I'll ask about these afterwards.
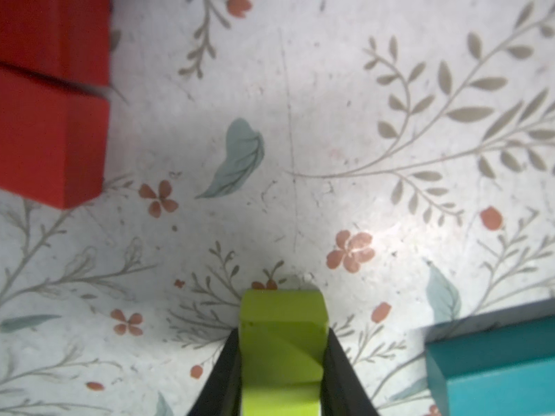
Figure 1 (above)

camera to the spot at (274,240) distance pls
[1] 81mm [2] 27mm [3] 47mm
1
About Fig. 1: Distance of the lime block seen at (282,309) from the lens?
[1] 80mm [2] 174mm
1
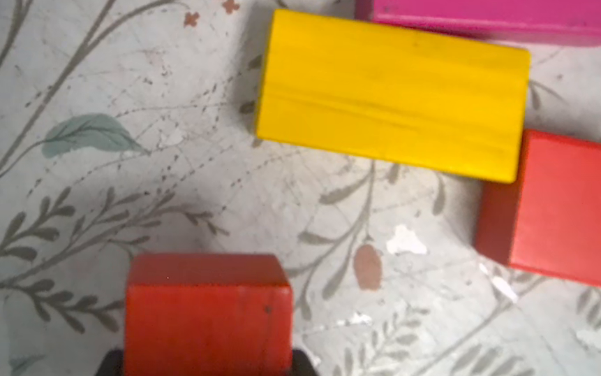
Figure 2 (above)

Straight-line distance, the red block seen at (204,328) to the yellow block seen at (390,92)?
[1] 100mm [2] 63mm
2
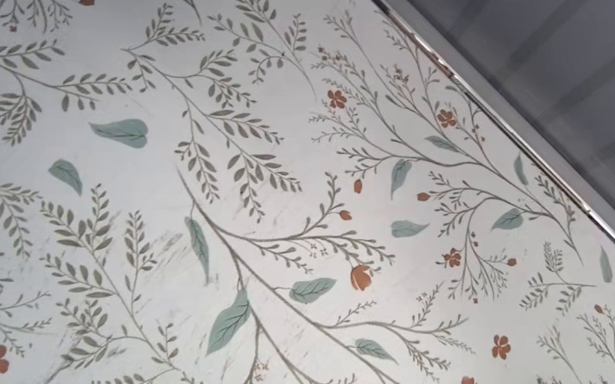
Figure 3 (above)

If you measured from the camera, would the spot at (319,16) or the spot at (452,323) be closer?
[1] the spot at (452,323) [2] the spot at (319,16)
1
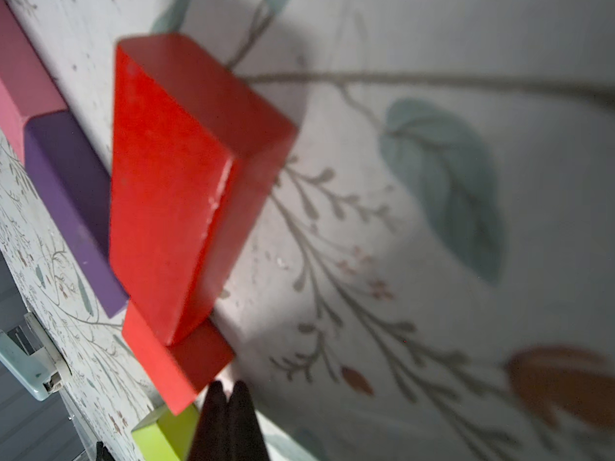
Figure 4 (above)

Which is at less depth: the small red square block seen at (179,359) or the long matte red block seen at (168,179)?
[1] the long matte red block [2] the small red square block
1
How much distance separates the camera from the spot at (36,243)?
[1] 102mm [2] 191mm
2
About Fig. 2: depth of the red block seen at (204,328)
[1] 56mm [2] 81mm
2
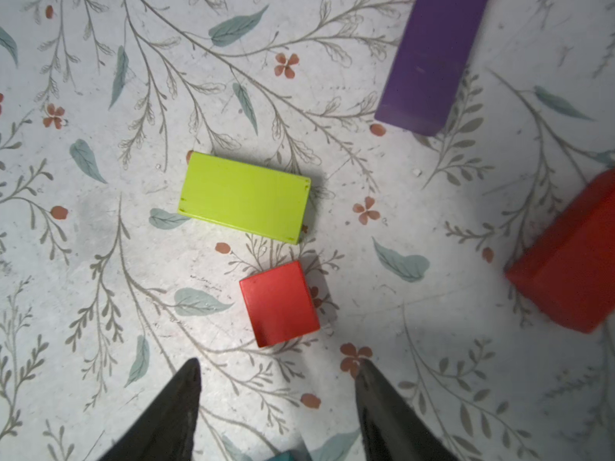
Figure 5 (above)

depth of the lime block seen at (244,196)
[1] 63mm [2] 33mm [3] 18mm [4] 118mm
4
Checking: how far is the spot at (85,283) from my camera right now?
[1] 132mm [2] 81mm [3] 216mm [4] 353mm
1
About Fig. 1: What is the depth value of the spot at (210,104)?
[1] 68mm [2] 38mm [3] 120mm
1
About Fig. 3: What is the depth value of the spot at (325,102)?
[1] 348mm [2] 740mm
1
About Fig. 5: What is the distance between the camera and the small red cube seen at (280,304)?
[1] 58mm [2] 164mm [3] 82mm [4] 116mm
4
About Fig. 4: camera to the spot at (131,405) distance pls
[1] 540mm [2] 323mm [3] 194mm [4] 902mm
3
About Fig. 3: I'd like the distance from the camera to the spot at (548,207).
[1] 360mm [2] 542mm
1
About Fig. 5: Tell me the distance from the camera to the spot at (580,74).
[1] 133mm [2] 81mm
1
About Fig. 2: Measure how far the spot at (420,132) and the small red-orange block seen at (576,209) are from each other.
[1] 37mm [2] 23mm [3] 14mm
1
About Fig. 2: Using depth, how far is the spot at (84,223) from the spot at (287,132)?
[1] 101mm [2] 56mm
2
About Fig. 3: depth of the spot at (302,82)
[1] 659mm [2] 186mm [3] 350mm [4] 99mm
3
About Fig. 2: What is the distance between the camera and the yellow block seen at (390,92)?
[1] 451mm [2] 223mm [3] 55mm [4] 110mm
4
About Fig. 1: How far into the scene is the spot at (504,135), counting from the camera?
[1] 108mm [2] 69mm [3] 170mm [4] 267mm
2
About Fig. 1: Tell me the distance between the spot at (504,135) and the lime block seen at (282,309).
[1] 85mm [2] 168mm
1
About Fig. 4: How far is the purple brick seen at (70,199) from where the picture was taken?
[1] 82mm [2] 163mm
1
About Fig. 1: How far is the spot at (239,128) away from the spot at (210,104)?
10mm
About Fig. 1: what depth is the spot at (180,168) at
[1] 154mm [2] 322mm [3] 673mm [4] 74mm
4
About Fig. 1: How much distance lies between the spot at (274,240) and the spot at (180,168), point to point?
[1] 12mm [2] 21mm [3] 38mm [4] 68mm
3
